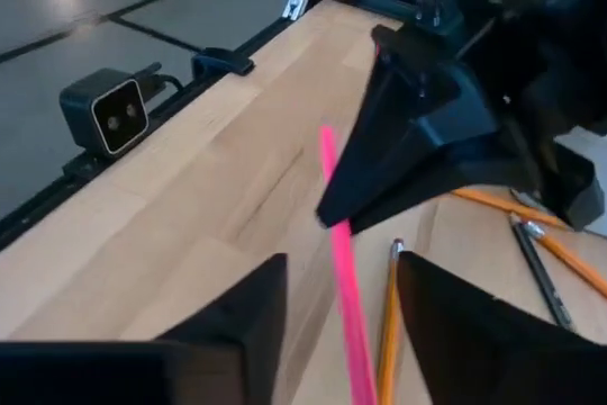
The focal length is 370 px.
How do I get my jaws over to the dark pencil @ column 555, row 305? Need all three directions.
152 millimeters right, 88 millimeters down, 101 millimeters forward

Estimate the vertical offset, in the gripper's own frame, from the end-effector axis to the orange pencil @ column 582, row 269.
79 millimeters down

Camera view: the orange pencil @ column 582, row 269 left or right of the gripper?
Right

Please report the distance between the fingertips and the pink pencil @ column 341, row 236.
46 millimeters

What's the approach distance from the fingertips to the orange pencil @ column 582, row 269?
131 millimeters

